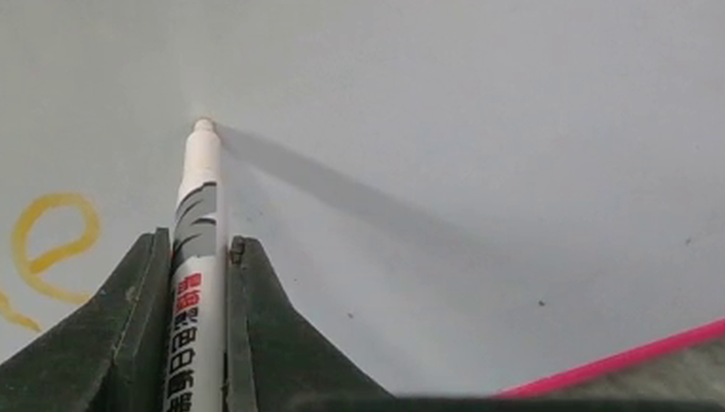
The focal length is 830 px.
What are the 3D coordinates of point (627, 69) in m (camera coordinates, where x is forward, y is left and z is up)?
(0.197, -0.059, 0.032)

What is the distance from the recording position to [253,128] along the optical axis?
0.187 meters

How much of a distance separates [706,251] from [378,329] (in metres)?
0.091

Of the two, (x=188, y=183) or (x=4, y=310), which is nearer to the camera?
(x=188, y=183)

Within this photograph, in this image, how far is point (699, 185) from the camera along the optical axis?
0.736ft

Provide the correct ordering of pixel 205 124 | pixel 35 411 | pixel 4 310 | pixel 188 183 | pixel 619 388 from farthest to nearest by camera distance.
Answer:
pixel 619 388, pixel 4 310, pixel 205 124, pixel 188 183, pixel 35 411

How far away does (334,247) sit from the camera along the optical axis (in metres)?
0.214

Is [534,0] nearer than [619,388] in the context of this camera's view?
Yes

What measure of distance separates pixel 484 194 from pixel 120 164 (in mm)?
90

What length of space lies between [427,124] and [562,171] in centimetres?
3.9

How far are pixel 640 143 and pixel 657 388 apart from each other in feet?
0.348

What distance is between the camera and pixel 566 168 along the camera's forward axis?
21.2 cm

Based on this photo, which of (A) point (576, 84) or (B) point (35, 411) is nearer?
(B) point (35, 411)

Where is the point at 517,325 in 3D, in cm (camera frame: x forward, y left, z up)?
(24.4, -4.2, -3.3)

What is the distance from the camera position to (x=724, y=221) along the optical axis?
234 millimetres

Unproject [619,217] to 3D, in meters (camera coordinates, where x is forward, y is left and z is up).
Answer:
(0.226, -0.065, -0.002)

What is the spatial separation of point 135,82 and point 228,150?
0.028 m

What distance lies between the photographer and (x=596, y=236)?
0.228 metres

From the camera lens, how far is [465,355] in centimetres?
24.8

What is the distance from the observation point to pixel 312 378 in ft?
0.283

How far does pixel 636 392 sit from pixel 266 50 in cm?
17.9

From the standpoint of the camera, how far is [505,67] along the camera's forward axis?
19.0 centimetres

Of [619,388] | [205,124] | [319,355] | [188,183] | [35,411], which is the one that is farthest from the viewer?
[619,388]
